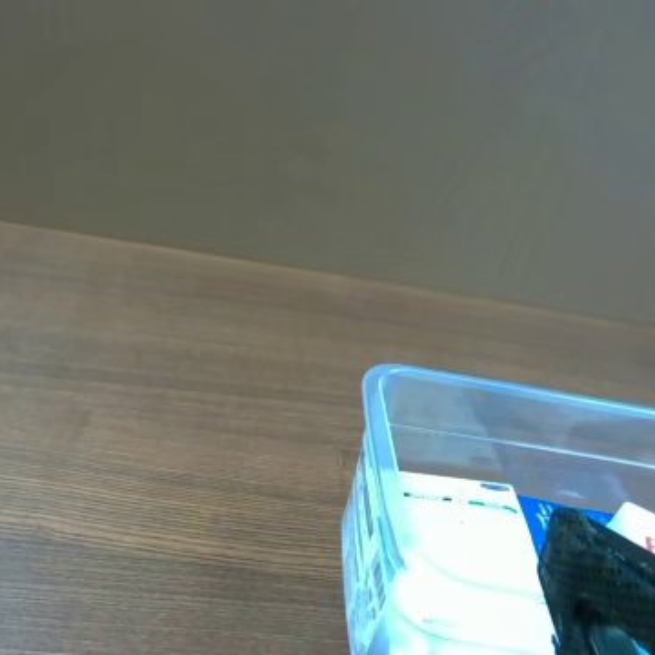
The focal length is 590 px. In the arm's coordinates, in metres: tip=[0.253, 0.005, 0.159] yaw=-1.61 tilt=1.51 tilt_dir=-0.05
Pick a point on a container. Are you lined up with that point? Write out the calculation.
Container: pixel (588, 453)
Going straight down, the gripper lands: below the picture
Error right in the picture ≈ 0.202 m
Error up in the picture ≈ 0.182 m
Picture right, in the arm's axes = (cos(yaw), sin(yaw)) = (cos(-1.61), sin(-1.61)) = (-0.039, -0.999)
Picture up, in the arm's axes = (-sin(yaw), cos(yaw)) = (0.999, -0.039)
Move = error right × picture right + error up × picture up = 0.202 × (-0.039, -0.999) + 0.182 × (0.999, -0.039) = (0.174, -0.209) m
Goal = tip + move = (0.253, 0.005) + (0.174, -0.209) = (0.427, -0.204) m
Distance to move = √(0.174² + (-0.209)²) = 0.272 m
Lined up (within 0.02 m)? 0.272 ≥ 0.02, so no
